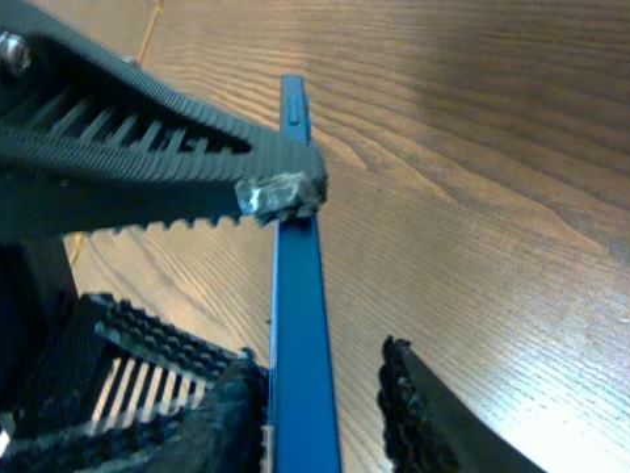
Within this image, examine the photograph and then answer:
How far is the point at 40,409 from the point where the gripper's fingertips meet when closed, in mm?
84

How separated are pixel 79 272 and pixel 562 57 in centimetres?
70.1

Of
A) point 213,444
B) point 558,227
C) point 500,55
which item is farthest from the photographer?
point 500,55

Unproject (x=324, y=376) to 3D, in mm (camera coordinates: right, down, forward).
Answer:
(2, 24, 73)

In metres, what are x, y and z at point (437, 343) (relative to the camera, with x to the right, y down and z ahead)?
(0.073, 0.064, 0.255)

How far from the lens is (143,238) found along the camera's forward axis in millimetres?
545

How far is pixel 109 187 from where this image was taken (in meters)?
0.06

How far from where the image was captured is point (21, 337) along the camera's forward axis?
12.3 cm

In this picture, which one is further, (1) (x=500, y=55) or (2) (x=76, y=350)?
(1) (x=500, y=55)

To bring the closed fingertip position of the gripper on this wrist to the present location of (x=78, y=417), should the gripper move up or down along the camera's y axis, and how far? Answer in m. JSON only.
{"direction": "down", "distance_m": 0.018}

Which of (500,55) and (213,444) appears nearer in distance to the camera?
(213,444)

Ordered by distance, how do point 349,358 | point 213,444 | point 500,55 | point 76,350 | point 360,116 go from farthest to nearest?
point 360,116 → point 349,358 → point 500,55 → point 76,350 → point 213,444

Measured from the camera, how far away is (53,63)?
0.266 ft

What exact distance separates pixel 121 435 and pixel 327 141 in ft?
0.90

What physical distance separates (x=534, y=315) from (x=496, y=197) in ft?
0.23

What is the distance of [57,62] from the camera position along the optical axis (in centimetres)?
8.1

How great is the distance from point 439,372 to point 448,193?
108mm

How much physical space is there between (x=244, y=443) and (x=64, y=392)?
3.16 inches

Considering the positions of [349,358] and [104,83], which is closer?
[104,83]

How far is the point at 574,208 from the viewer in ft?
0.72

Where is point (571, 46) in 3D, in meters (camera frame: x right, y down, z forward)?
(0.140, -0.104, 0.233)

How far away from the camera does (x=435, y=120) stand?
0.929ft

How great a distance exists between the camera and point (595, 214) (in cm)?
21.2

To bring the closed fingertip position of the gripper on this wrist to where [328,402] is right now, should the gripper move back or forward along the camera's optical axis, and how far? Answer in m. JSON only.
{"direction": "back", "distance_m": 0.025}

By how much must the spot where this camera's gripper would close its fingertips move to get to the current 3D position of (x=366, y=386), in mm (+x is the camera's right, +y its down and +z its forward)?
(36, 65, 187)

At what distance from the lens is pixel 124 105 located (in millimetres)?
82

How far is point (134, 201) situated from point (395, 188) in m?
0.25
